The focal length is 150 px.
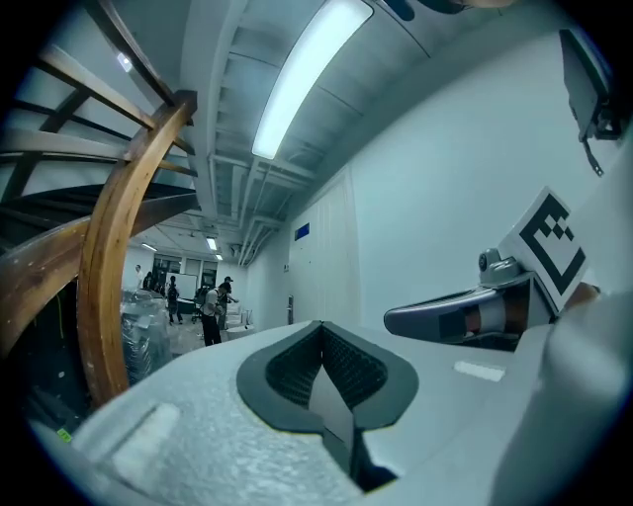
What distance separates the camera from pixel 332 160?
3.966 ft

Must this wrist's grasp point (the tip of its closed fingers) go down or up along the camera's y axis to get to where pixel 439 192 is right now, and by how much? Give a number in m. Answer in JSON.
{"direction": "up", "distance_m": 0.282}

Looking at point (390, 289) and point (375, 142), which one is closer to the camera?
point (390, 289)

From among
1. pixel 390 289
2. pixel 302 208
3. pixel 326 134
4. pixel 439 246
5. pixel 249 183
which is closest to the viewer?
pixel 439 246

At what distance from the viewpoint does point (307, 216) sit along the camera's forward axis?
1406mm

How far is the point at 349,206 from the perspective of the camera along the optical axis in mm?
935

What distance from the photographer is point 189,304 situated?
4.58 meters

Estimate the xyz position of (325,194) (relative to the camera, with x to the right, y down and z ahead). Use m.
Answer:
(0.071, -0.464, 1.201)

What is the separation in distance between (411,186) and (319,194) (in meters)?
0.83

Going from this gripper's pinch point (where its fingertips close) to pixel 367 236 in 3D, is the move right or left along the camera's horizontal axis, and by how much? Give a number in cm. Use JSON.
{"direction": "right", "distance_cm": 26.4}

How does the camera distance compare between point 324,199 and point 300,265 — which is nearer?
point 324,199

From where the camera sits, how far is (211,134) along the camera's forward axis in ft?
2.95

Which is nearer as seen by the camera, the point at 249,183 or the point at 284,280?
the point at 249,183

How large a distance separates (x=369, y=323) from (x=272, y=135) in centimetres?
129.4

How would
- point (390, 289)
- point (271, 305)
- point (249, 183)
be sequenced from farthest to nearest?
point (271, 305) → point (249, 183) → point (390, 289)

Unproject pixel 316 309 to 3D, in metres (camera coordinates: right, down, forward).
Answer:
(-0.011, 0.458, 1.083)

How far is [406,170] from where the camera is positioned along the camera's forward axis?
615mm

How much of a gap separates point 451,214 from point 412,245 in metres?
0.20

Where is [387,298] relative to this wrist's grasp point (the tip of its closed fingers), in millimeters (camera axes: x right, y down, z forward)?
(313, 175, 521)

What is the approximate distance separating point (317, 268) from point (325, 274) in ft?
0.38

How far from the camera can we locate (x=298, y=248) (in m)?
1.47

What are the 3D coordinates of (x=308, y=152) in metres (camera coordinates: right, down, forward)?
(-0.092, -0.957, 1.318)

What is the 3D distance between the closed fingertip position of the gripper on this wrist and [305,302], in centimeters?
119.5

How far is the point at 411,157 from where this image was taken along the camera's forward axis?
1.923 ft

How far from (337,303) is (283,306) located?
117.9 cm

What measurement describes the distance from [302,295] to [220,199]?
2032mm

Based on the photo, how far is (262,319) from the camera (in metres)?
2.80
